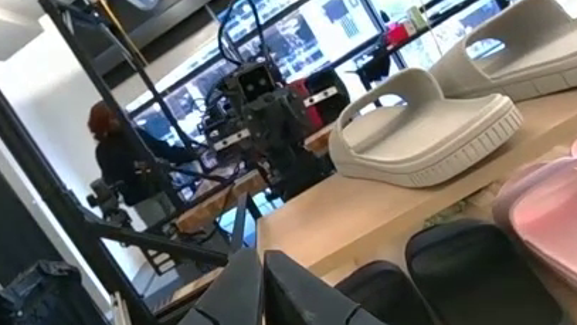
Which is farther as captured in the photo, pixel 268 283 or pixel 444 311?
pixel 444 311

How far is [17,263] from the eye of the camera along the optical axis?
3.275 meters

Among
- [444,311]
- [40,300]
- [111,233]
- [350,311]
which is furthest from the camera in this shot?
[40,300]

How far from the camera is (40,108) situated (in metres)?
3.505

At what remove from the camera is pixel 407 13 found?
4714 millimetres

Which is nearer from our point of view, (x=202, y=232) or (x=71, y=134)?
(x=202, y=232)

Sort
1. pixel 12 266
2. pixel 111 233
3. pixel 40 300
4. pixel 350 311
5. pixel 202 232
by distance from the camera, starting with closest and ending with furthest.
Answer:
1. pixel 350 311
2. pixel 111 233
3. pixel 40 300
4. pixel 202 232
5. pixel 12 266

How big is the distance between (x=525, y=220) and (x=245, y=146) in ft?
1.022

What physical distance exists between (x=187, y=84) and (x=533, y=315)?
449.7cm

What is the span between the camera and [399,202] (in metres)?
0.345

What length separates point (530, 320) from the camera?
13.57 inches

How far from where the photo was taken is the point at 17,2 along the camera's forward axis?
345.8cm

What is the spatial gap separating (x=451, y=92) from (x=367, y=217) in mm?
155

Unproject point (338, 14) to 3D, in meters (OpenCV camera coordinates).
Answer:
(0.466, -1.445, 4.750)

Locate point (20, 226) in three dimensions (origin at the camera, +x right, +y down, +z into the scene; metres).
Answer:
(-2.059, 0.486, 3.297)

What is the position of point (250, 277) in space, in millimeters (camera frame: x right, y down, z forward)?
(-7, 22, 86)

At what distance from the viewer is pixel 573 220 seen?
0.436 meters

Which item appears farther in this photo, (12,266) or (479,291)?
(12,266)

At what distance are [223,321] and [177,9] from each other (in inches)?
195.15

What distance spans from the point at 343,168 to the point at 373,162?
0.078 metres

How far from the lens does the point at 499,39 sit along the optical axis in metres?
0.457

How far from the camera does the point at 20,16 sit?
11.776 ft

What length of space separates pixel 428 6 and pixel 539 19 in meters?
4.619
